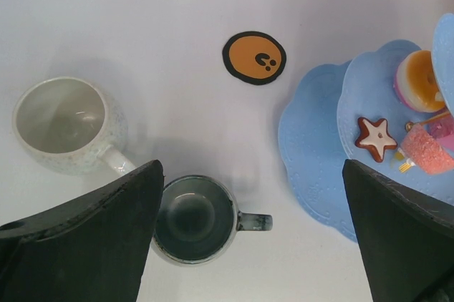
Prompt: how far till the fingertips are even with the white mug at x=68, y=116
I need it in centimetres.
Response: Estimated 14.7 centimetres.

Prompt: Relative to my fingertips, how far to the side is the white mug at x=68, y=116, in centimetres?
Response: 20.6 centimetres to the left.

